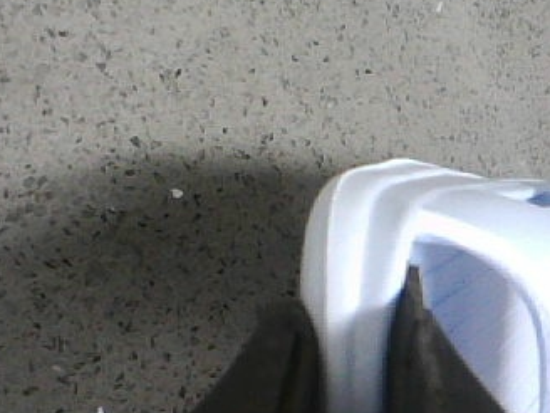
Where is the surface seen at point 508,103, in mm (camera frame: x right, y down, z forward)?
(97, -43, 333)

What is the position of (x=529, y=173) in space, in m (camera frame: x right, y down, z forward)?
(0.105, -0.013, 0.332)

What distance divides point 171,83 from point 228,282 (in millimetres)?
59

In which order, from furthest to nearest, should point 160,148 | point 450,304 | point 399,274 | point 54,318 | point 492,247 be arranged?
1. point 160,148
2. point 54,318
3. point 450,304
4. point 492,247
5. point 399,274

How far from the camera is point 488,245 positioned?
0.501 ft

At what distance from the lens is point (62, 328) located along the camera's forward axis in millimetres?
208

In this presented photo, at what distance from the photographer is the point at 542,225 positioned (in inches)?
6.51

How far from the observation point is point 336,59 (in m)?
0.279

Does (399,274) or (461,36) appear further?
(461,36)

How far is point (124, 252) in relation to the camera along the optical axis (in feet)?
0.725

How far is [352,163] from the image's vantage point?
0.274 metres

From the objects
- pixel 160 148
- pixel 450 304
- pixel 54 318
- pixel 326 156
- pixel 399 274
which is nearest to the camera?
pixel 399 274

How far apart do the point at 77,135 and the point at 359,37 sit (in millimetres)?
114

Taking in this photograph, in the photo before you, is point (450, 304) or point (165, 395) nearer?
point (450, 304)

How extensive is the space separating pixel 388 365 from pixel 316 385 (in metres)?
0.012

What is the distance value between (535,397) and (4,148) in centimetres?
13.7

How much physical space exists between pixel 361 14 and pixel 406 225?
0.167 meters

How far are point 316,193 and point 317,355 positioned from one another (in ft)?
0.487

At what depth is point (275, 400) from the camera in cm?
9.1

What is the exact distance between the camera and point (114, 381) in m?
0.213

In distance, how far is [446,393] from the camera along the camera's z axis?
0.303ft

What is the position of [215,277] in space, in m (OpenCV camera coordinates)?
(-0.017, 0.020, 0.235)

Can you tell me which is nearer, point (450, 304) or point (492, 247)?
point (492, 247)
